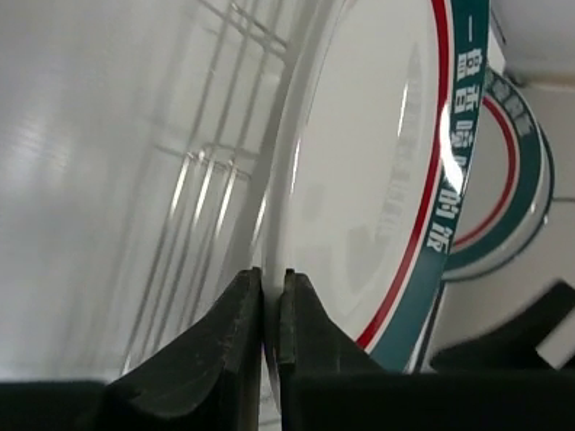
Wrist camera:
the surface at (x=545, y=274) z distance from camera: 1050 mm
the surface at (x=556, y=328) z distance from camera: 385 mm
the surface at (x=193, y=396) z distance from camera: 66 mm
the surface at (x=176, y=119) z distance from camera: 406 mm
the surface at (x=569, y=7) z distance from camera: 881 mm
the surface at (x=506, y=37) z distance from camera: 1028 mm
